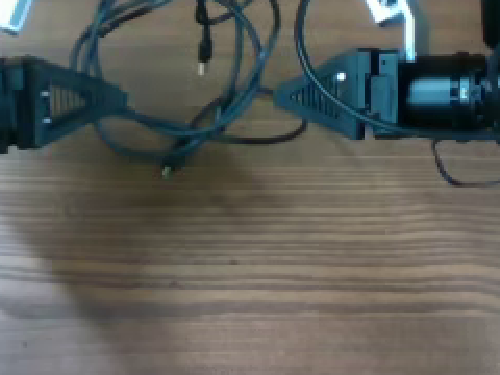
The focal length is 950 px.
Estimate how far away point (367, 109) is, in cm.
68.0
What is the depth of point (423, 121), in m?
0.695
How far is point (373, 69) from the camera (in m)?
0.687
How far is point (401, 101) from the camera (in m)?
0.674
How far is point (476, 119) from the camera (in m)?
0.677
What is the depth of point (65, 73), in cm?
71.9
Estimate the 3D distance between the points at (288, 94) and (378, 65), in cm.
7.2
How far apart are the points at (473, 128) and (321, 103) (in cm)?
13.8
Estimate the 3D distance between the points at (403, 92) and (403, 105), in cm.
0.9
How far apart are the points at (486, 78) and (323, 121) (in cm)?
12.0
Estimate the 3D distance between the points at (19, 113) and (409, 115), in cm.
28.7
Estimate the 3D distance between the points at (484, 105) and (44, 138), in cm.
32.3
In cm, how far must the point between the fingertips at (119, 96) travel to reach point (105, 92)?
1.4
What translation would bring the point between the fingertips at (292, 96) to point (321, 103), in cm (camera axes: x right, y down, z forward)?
2.6, 0.5, 2.1
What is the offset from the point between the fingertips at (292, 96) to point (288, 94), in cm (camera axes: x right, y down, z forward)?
-0.7, -0.2, -3.6
